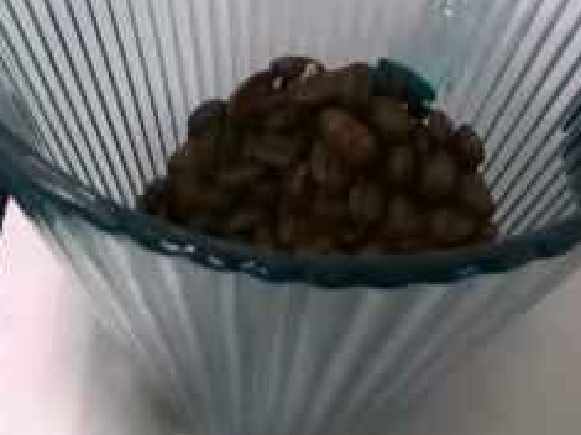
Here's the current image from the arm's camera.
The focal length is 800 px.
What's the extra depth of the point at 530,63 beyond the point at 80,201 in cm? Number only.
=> 5.1
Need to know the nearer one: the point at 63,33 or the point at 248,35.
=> point at 63,33
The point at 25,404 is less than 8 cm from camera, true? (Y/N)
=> N
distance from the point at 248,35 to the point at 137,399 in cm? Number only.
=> 7.6
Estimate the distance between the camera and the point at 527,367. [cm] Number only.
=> 16.9
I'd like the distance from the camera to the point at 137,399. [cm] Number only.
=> 16.2
